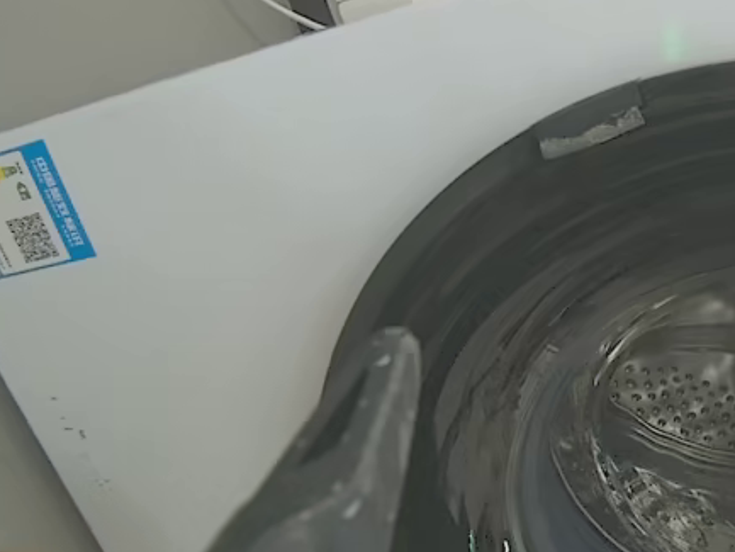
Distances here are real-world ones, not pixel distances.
spatial distance the point at <708, 488> to the point at <11, 418> = 0.466 meters.
farther from lens, the point at <729, 21> or the point at <708, 488> = The point at <708, 488>.
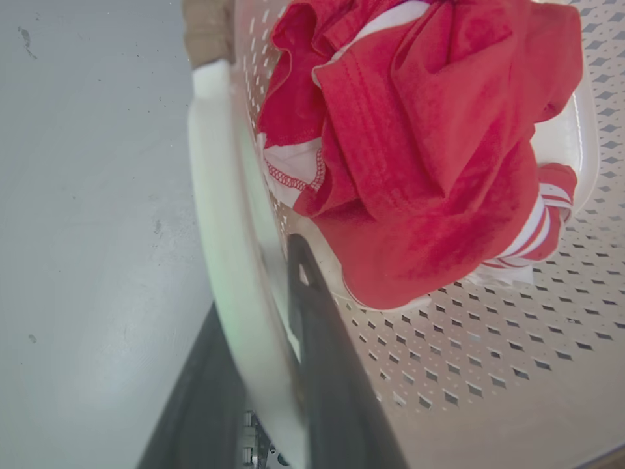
spatial distance the point at <21, 25> to the point at <166, 20> = 0.187 meters.
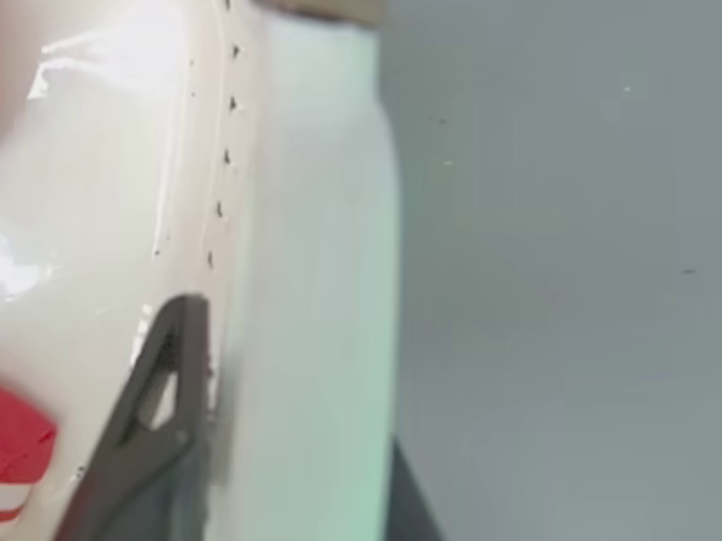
spatial distance the point at <591, 226> to the point at <634, 447> = 0.065 meters.
